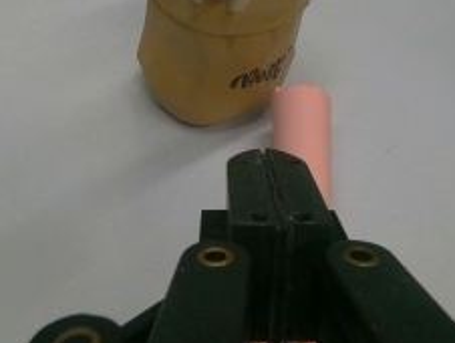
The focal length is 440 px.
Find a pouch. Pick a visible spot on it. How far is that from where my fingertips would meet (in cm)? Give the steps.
Where the fingertips would meet: at (255, 190), depth ≈ 11.4 cm
Pouch: at (224, 31), depth ≈ 18.8 cm
Ahead = object depth − fingertip depth = 18.8 − 11.4 = 7.4 cm
Right of the fingertips ≈ -0.7 cm
Down from the fingertips ≈ -6.4 cm
Straight-line distance = √(ahead² + right² + down²) = √(7.4² + (-0.7)² + (-6.4)²) = 9.8 cm
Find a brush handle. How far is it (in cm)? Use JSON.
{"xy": [302, 118], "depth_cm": 20.4}
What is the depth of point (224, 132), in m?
0.238
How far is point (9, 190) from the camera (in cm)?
20.1
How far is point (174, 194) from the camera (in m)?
0.210
